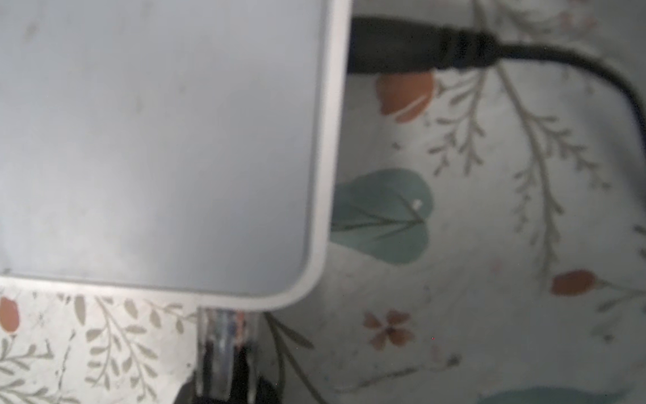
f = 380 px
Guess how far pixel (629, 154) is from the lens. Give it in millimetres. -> 87 mm
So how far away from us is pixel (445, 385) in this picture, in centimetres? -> 10.0 cm
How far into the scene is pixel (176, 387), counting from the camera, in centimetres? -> 9.3 cm
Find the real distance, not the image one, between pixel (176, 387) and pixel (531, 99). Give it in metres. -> 0.098 m
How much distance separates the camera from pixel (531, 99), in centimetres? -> 8.2 cm
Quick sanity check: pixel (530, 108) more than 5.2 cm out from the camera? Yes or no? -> yes
